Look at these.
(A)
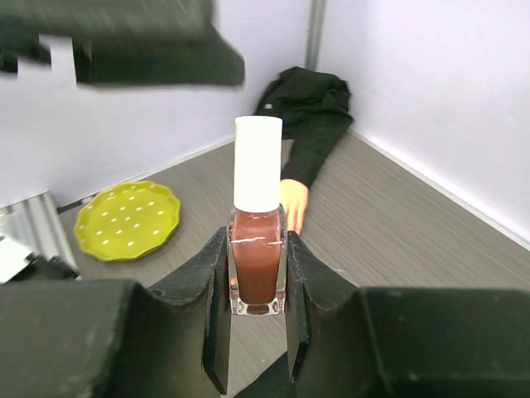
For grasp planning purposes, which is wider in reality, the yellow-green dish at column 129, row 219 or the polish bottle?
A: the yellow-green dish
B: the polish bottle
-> A
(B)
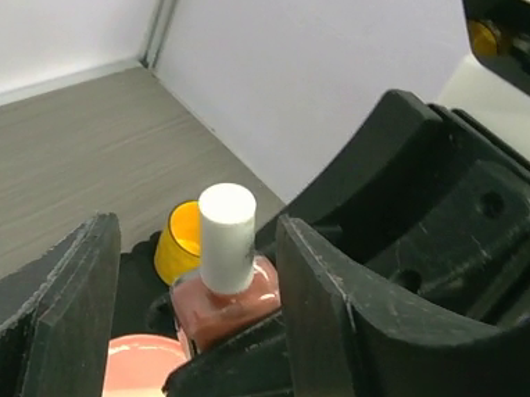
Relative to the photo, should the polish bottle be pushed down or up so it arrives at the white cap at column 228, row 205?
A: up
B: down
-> A
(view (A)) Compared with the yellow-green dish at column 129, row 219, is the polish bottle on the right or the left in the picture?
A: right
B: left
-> A
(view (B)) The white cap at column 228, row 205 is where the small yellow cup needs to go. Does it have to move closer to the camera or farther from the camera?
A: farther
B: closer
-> B
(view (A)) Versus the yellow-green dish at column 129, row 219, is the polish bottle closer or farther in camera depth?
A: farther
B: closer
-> B
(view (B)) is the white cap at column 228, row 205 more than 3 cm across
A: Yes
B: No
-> B
